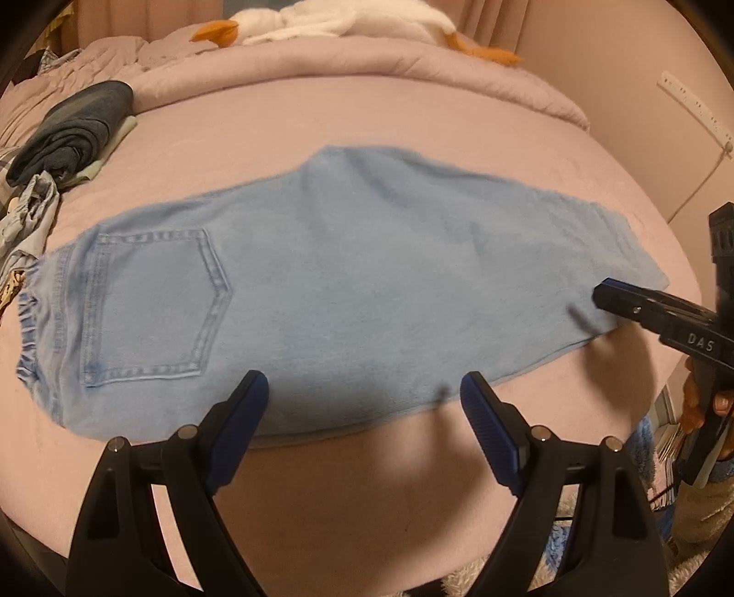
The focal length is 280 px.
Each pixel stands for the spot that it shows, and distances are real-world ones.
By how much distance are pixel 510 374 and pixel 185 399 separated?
0.19m

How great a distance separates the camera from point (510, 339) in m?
0.16

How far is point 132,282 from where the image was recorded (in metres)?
0.13

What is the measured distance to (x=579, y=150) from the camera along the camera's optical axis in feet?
1.38

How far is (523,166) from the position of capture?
1.002 feet

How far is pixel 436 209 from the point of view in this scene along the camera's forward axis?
21.0 centimetres

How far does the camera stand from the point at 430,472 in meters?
0.12

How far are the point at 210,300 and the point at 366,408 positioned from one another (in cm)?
10.7

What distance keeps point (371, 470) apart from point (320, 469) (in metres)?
0.03

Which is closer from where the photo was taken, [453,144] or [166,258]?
[166,258]

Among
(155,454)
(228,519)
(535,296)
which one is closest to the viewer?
(155,454)

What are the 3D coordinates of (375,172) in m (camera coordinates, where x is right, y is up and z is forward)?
(0.006, 0.103, 0.213)

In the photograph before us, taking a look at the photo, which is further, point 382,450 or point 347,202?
point 347,202

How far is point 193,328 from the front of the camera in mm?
136

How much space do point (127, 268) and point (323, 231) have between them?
0.447 feet

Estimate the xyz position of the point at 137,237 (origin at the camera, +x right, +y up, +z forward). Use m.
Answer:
(-0.154, 0.042, 0.138)

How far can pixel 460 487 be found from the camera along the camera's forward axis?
117 millimetres

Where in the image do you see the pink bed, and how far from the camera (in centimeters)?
(367,114), 31.9 centimeters
